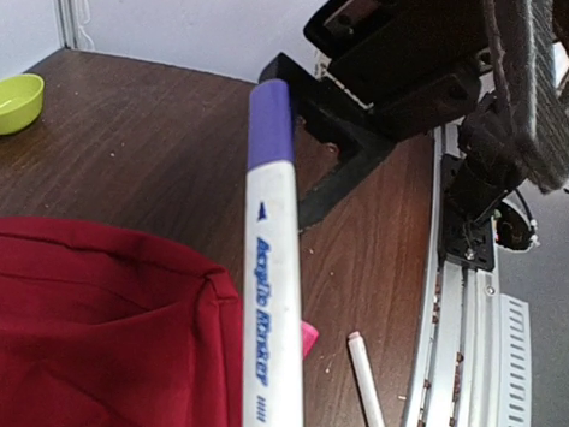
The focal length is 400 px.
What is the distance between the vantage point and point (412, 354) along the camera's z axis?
33.5cm

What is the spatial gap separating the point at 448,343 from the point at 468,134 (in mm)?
215

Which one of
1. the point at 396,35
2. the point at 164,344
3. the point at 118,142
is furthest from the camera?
the point at 118,142

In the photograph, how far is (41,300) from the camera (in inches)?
9.08

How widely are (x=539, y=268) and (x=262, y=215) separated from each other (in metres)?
0.47

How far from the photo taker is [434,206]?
481 millimetres

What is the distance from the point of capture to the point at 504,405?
0.30m

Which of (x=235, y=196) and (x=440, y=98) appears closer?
(x=440, y=98)

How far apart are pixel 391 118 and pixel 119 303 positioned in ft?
0.70

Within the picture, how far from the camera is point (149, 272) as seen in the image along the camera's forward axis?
0.982 ft

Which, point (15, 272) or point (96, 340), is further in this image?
point (15, 272)

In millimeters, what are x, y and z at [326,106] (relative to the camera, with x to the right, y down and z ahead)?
(18, -45, 165)

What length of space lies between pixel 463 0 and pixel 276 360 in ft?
0.41

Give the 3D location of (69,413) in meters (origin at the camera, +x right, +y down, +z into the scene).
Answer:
(-0.115, 0.104, 0.175)

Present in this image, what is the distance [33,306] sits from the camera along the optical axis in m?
0.22

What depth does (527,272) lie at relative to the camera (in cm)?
42.3

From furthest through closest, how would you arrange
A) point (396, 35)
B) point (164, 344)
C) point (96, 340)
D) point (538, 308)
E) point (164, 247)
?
point (538, 308) > point (164, 247) > point (164, 344) > point (96, 340) > point (396, 35)

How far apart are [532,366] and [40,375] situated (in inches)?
16.57

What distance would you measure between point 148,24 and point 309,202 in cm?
68.3

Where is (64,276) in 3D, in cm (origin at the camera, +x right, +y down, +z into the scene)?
(-15.8, 4.3, 25.9)

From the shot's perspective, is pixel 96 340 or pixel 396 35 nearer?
pixel 396 35

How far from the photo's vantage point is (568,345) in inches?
14.03

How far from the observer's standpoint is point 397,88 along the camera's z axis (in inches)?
6.36
